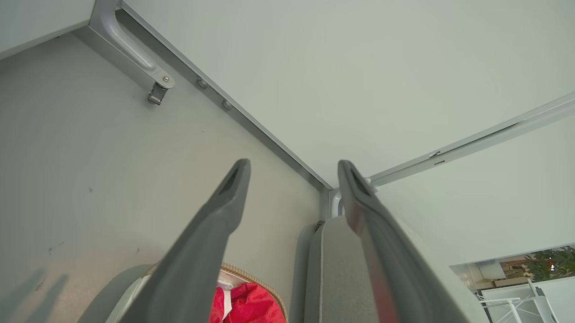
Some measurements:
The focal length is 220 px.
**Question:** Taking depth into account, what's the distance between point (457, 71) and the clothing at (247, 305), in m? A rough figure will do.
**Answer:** 0.72 m

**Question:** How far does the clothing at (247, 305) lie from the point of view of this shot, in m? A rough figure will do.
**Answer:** 0.39 m

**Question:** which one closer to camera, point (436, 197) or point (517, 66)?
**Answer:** point (517, 66)

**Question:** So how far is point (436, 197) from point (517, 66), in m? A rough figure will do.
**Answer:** 0.56 m

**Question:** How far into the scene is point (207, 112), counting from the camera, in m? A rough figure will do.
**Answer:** 0.70 m

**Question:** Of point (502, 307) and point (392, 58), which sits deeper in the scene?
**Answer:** point (502, 307)

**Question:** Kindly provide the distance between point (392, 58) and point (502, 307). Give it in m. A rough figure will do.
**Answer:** 3.94 m

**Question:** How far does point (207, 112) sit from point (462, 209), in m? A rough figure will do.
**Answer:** 1.10 m

